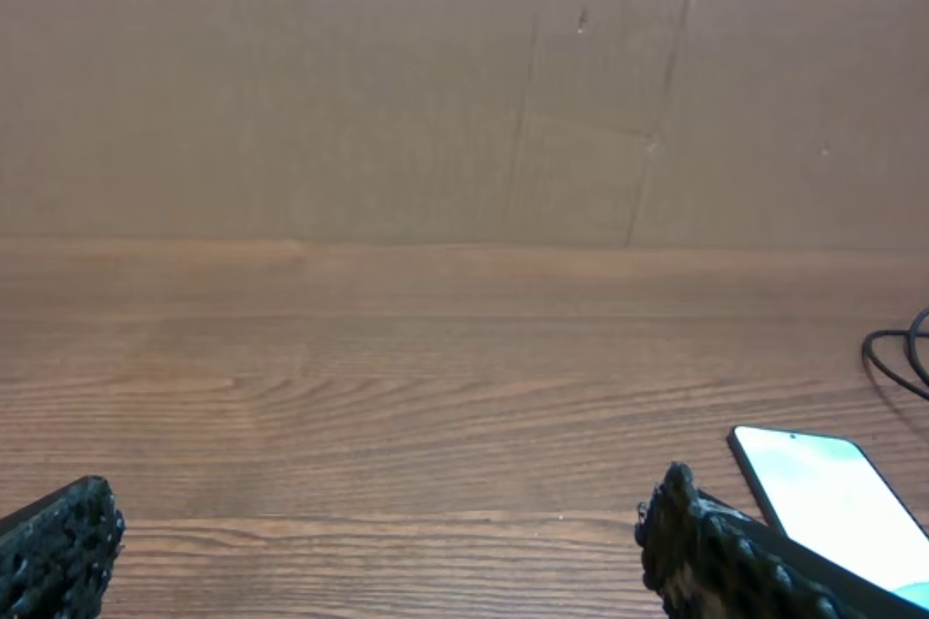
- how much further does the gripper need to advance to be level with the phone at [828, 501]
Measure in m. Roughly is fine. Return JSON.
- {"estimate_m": 0.16}
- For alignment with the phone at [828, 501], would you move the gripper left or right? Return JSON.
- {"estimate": "right"}
